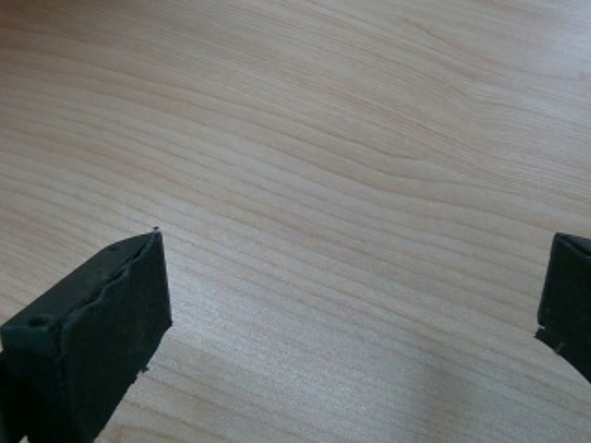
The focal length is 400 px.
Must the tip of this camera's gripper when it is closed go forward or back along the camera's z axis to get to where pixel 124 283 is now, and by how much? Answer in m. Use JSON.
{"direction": "back", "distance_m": 0.036}

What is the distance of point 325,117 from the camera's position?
18.6 centimetres

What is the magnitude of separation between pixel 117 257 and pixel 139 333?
1.6cm

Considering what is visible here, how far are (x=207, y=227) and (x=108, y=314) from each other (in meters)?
0.084

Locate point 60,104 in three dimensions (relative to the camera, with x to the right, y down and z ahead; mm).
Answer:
(-106, -53, 185)

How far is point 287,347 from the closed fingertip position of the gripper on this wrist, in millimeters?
43

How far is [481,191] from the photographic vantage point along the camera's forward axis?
0.546ft

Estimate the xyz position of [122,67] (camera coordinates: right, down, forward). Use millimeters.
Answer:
(-84, -75, 200)

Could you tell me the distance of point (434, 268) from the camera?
0.147 meters

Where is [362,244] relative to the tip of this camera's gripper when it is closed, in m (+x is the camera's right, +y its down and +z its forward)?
(0.011, 0.002, 0.040)

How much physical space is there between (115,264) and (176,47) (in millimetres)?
166

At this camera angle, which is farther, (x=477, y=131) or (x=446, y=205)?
(x=477, y=131)

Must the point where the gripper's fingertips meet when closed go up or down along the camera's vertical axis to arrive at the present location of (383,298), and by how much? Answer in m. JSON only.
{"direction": "down", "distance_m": 0.021}

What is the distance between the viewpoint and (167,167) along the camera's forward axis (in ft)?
0.553

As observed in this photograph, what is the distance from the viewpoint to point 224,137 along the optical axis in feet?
0.583

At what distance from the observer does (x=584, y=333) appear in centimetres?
7.6

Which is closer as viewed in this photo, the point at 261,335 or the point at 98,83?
the point at 261,335

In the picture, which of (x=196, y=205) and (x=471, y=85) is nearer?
(x=196, y=205)

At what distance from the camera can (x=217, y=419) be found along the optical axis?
120 mm

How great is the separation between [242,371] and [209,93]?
12.8 cm

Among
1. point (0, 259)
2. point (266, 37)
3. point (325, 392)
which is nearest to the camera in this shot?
point (325, 392)

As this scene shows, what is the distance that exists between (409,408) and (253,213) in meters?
0.087

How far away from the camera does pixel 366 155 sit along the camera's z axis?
17.5 centimetres

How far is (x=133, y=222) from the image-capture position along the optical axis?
155 millimetres

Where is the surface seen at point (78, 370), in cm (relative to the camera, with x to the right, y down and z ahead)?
(-3.3, 2.3, 6.3)

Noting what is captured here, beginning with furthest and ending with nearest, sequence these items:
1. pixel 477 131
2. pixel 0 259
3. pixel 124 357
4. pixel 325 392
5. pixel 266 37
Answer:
pixel 266 37
pixel 477 131
pixel 0 259
pixel 325 392
pixel 124 357

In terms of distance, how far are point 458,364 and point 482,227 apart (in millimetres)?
57
